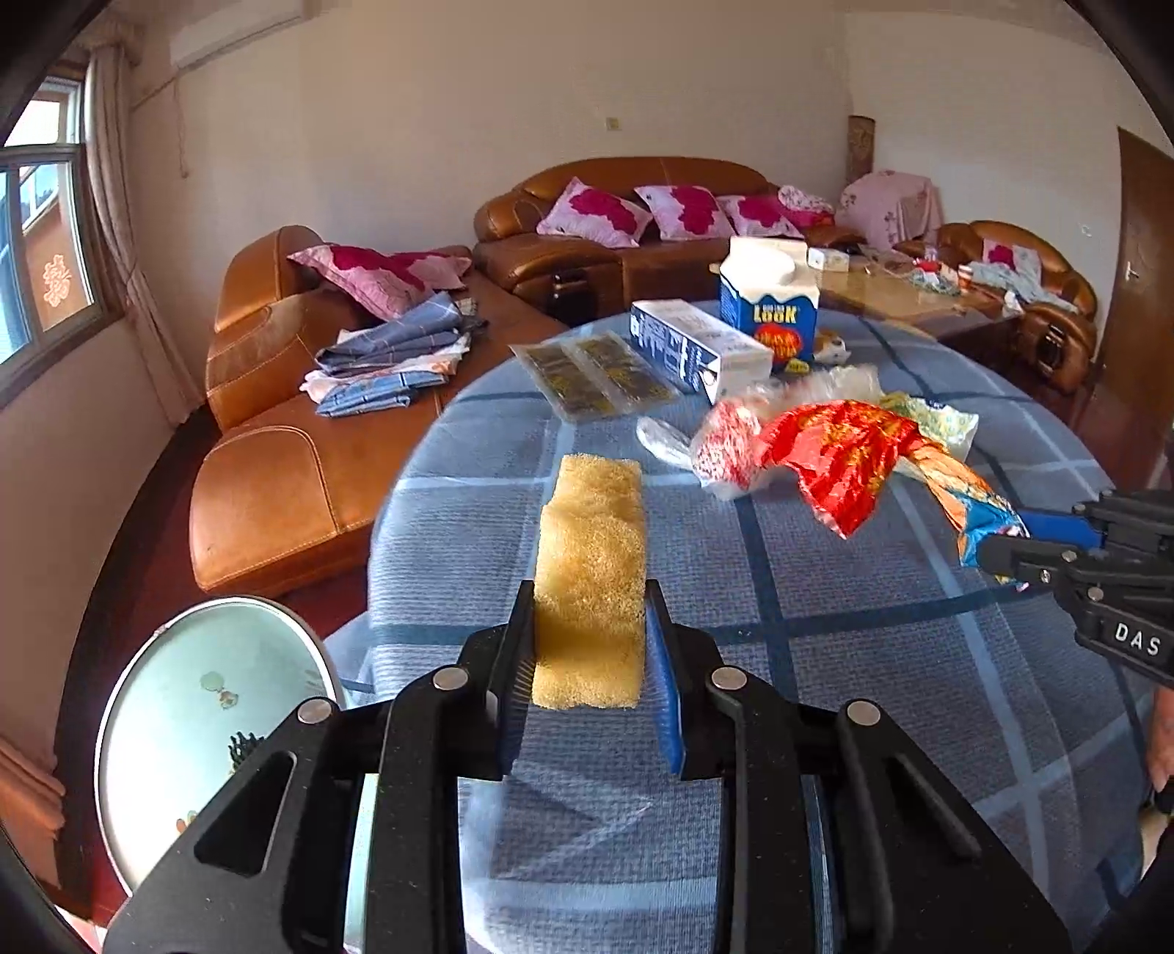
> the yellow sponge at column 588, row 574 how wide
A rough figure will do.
28 millimetres
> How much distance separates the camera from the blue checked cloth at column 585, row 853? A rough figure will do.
107 millimetres
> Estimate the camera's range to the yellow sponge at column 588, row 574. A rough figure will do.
114 millimetres
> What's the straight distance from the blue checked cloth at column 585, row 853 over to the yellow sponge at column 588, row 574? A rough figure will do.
93 millimetres
